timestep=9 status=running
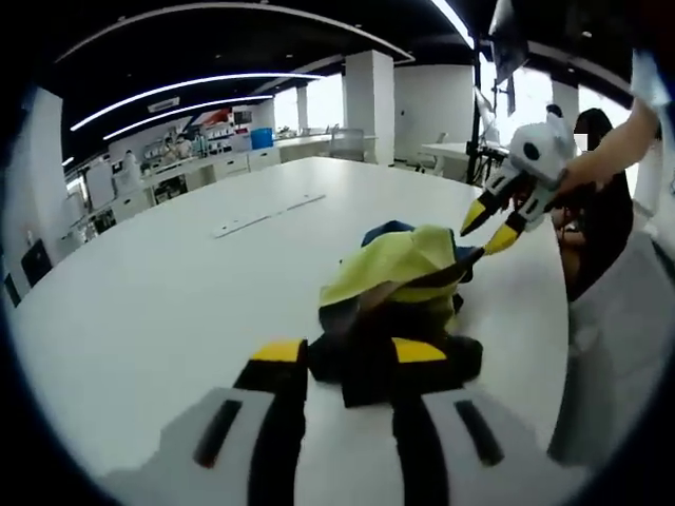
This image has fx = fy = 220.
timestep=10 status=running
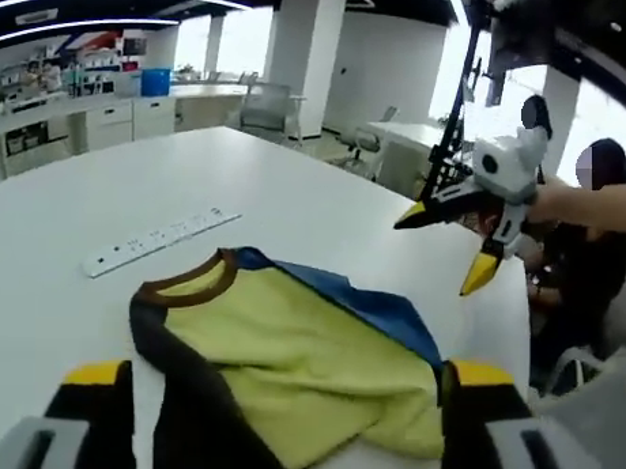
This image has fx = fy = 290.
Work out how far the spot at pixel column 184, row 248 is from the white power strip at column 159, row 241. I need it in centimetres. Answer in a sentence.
The vector from the spot at pixel column 184, row 248 to the white power strip at column 159, row 241 has a length of 4.5 centimeters.

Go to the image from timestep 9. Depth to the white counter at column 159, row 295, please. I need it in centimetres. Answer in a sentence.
The depth of the white counter at column 159, row 295 is 24.5 centimeters.

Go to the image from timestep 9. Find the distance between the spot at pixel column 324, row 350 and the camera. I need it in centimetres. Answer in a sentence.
By my estimate, the spot at pixel column 324, row 350 is 17.1 centimeters from the camera.

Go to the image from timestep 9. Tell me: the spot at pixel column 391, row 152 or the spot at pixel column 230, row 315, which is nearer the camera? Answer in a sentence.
Measured from the camera, the closer of the spot at pixel column 391, row 152 and the spot at pixel column 230, row 315 is the spot at pixel column 230, row 315.

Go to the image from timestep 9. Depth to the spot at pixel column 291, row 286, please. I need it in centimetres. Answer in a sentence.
The camera depth at the spot at pixel column 291, row 286 is 27.3 centimeters.

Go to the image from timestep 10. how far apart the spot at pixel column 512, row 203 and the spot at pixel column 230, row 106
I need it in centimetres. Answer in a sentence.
From the spot at pixel column 512, row 203 to the spot at pixel column 230, row 106 it is 312.9 centimeters.

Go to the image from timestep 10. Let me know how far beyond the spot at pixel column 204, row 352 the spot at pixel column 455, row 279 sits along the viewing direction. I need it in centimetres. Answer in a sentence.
Compared with the spot at pixel column 204, row 352, the spot at pixel column 455, row 279 is farther from the lens by 23.2 centimeters.

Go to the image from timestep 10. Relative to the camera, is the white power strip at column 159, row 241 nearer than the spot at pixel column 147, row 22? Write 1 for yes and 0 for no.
1

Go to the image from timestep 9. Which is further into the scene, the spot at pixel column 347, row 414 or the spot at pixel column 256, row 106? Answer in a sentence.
Measured from the camera, the farther of the spot at pixel column 347, row 414 and the spot at pixel column 256, row 106 is the spot at pixel column 256, row 106.

